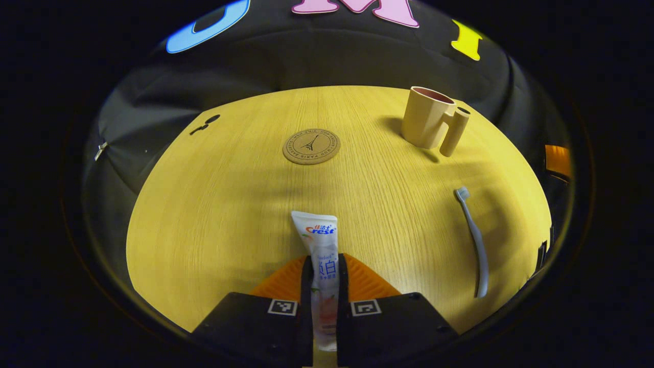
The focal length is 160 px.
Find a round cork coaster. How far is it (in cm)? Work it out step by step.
Pixel: (311, 146)
Edge pixels: (283, 149), (340, 144)
Span in pixels = √((340 - 283)² + (149 - 144)²) = 57 px
Actual span ≈ 9.1 cm
Distance from the camera = focal length × actual span / span in pixels = 160 × 9.1 / 57 = 25.5 cm
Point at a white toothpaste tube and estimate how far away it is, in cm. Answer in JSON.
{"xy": [322, 245], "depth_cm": 13.0}
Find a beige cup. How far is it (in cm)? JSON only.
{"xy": [426, 117], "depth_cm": 18.4}
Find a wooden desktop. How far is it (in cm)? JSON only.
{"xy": [204, 214], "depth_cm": 18.4}
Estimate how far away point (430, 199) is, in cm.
18.3
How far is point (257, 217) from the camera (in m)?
0.182
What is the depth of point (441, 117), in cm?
16.8
